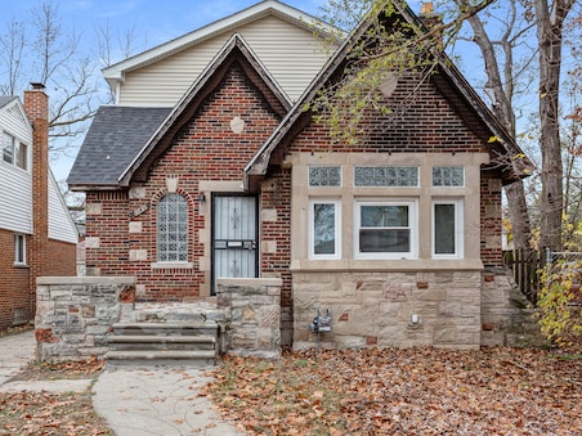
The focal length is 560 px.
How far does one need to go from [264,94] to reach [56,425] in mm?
7334

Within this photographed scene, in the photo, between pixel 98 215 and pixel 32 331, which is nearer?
pixel 98 215

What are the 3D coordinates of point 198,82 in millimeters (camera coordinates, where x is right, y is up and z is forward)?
(-1753, 2577, 10599)

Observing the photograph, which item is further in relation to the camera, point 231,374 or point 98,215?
point 98,215

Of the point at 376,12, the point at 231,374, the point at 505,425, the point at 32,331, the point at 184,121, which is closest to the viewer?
the point at 505,425

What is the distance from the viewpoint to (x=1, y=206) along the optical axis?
15396 mm

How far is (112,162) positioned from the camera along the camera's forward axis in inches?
459

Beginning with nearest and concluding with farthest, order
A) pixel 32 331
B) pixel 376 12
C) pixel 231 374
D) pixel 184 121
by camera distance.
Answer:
1. pixel 231 374
2. pixel 376 12
3. pixel 184 121
4. pixel 32 331

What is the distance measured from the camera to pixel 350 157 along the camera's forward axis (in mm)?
9463

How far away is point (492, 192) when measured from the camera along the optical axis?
9.98 m

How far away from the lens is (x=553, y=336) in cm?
944

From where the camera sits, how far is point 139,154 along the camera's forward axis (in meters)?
10.7

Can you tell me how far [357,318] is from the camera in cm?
932

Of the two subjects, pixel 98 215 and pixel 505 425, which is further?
pixel 98 215

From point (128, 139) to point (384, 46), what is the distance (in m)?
6.37

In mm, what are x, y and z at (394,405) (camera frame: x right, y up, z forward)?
(1103, -1998, 6001)

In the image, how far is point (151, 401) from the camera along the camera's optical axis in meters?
6.18

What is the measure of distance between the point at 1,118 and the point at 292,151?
999 centimetres

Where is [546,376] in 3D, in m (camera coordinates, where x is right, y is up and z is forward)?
(3.53, -2.18, 7.78)

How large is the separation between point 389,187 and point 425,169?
681 millimetres

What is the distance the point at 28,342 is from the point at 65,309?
432 centimetres

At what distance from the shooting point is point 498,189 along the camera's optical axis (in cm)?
999

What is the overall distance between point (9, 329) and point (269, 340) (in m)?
10.4
